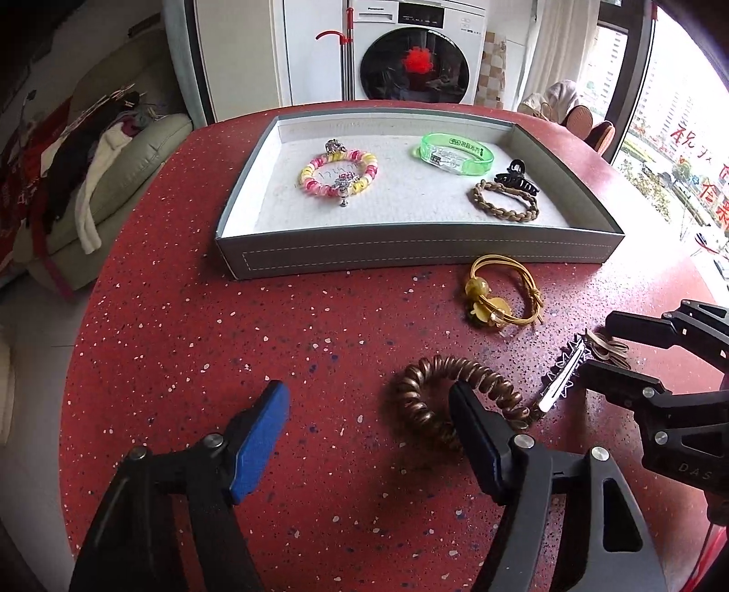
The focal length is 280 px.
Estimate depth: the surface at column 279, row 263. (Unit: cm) 15.2 centimetres
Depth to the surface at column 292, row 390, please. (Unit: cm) 12.6 centimetres
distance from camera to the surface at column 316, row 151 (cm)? 24.7 centimetres
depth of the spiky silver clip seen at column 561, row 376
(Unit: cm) 12.2 centimetres
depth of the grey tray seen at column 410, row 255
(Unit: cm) 15.6 centimetres
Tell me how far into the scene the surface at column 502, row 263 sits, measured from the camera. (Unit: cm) 15.9 centimetres
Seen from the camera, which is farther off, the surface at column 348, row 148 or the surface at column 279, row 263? The surface at column 348, row 148
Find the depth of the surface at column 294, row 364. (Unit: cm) 13.3 centimetres
